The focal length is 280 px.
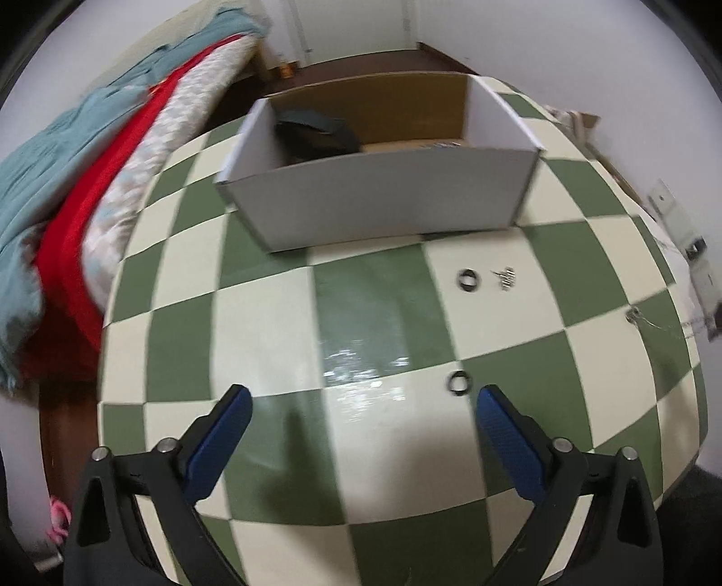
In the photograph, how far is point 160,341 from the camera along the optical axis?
17.0 cm

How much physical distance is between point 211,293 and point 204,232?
0.068m

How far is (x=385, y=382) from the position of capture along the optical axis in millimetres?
141

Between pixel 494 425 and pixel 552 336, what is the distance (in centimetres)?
8.2

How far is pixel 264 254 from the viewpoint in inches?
7.31

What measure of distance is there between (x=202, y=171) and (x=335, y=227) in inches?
8.64

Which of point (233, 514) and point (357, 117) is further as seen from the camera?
point (357, 117)

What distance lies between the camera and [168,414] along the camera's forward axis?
0.480 feet

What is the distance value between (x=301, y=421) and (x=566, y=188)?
273mm

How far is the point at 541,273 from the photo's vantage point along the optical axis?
0.500ft

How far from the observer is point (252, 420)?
14.0 cm

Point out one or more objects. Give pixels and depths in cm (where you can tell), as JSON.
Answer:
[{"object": "small dark ring", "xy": [459, 382]}, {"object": "white cardboard box", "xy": [384, 203], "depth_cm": 14.7}]

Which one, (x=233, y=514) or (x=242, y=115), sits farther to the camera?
(x=242, y=115)

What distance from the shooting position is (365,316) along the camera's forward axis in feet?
0.516

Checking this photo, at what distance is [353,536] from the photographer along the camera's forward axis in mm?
108

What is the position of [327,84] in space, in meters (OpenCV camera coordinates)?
(-0.028, -0.174, 0.164)

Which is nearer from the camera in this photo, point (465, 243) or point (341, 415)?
point (341, 415)

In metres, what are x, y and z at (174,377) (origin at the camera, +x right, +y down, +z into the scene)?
(-0.133, 0.050, 0.157)
